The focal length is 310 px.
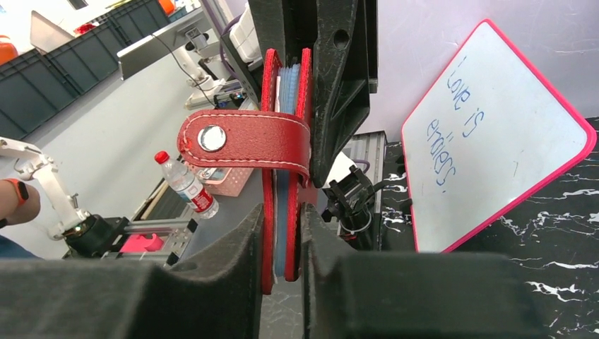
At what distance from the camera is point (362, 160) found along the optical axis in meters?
0.783

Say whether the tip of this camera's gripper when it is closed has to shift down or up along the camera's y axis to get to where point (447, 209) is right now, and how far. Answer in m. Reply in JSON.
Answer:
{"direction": "down", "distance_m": 0.042}

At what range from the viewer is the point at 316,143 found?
16.7 centimetres

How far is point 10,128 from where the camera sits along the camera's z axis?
171.7cm

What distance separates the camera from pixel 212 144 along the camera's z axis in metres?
0.104

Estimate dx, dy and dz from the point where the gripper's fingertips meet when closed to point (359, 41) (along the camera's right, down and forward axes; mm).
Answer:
(44, -96, 33)

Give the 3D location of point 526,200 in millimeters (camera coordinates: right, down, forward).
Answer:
(414, 52, 553)

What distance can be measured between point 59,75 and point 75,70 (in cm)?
12.0

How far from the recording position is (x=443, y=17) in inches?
24.14

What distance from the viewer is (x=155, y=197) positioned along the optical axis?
2429mm

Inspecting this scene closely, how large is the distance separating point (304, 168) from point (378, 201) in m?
0.588

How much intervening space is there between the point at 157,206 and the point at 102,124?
71.2 cm

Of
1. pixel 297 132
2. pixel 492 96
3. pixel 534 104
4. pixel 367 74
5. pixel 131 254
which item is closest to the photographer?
pixel 297 132

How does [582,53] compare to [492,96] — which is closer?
[492,96]

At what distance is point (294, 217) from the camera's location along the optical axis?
0.417 ft

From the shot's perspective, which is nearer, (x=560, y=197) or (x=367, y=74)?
(x=367, y=74)

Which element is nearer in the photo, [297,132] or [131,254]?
[297,132]

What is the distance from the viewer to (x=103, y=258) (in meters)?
0.883

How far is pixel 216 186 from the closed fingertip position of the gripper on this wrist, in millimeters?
754

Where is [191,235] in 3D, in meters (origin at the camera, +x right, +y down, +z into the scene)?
(-0.293, 0.170, 0.825)

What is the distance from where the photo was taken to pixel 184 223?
863mm

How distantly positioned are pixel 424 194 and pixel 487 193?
0.504 feet

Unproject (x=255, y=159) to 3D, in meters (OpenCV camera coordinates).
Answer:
(-0.016, -0.004, 0.106)

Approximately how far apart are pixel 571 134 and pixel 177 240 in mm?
834

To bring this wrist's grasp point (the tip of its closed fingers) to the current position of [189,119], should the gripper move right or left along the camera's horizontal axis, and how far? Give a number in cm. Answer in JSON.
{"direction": "left", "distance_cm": 2.9}

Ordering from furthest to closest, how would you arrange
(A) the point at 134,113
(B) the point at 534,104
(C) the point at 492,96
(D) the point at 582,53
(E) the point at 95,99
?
(A) the point at 134,113, (E) the point at 95,99, (D) the point at 582,53, (C) the point at 492,96, (B) the point at 534,104
